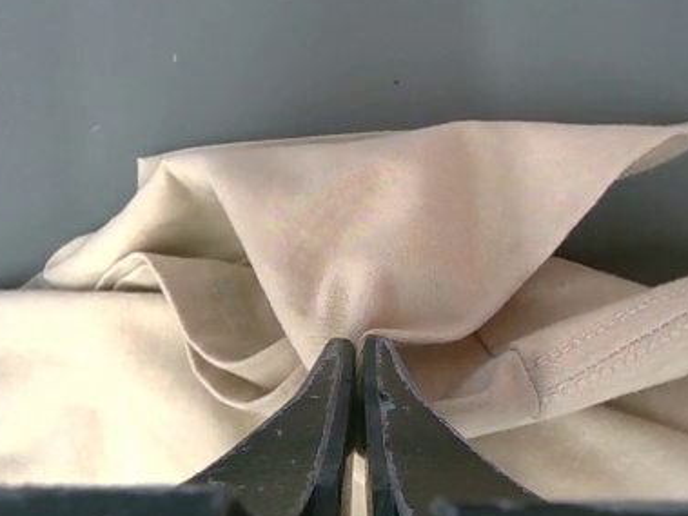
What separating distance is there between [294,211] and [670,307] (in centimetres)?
9.2

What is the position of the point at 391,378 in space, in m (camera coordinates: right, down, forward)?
(0.008, 0.020, 0.115)

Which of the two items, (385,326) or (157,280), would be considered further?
(157,280)

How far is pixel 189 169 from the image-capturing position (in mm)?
198

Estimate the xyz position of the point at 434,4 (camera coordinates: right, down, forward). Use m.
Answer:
(0.028, -0.077, 0.215)

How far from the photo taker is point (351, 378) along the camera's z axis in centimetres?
11.8

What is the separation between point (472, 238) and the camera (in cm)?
17.9

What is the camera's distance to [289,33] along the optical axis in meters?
0.230

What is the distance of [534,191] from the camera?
0.181m

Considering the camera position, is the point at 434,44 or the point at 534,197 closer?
the point at 534,197

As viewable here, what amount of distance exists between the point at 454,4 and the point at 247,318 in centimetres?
11.3

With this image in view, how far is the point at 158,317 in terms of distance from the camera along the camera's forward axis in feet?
0.749

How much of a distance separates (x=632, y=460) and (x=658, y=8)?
0.407 ft

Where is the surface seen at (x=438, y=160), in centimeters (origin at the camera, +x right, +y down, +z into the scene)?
(2.4, -2.5, 18.2)

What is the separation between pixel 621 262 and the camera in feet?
0.659

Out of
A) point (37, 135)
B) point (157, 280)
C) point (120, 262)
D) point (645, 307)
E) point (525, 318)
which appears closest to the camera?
point (645, 307)

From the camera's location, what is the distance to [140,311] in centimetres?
23.1

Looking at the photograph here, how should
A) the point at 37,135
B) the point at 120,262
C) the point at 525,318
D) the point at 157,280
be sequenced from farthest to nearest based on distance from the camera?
1. the point at 37,135
2. the point at 120,262
3. the point at 157,280
4. the point at 525,318

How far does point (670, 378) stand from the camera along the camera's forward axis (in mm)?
164

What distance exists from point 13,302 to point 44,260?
0.018 meters

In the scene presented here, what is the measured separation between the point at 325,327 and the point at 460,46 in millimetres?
101

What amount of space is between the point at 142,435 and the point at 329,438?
157 millimetres

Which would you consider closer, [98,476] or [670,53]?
[670,53]
